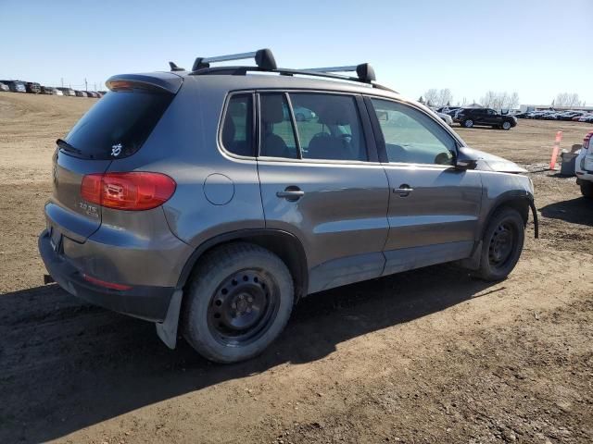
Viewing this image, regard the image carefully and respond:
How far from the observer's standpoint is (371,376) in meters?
3.22

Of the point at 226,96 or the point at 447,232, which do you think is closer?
the point at 226,96

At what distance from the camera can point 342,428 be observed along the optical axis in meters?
2.68

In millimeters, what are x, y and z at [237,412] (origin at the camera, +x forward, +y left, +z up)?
(2807, 349, -1129)

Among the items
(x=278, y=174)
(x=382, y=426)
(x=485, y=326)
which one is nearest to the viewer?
(x=382, y=426)

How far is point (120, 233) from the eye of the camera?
9.09 feet

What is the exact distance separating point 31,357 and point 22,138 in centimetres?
1625

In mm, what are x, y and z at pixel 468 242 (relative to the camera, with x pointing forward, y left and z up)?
(4625, -1679, -204)

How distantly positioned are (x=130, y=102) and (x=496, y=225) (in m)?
3.63

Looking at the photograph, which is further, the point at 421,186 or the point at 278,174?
the point at 421,186

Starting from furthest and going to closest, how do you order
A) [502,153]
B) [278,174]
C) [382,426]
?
[502,153] → [278,174] → [382,426]

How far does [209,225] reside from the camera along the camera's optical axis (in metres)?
2.88

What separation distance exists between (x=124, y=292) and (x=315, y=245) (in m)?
1.34

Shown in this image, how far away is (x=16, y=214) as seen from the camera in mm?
6684

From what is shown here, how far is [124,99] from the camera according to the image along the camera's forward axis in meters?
3.20

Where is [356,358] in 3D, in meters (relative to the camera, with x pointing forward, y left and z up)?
(3.44, -0.43, -0.99)

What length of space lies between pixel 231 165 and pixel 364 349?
1.71 m

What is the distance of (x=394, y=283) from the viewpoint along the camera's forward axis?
491 cm

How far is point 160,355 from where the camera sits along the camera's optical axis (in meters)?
3.35

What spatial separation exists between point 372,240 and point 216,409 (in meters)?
1.75

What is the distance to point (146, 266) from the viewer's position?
2.78 metres

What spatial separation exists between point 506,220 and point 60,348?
14.0 ft
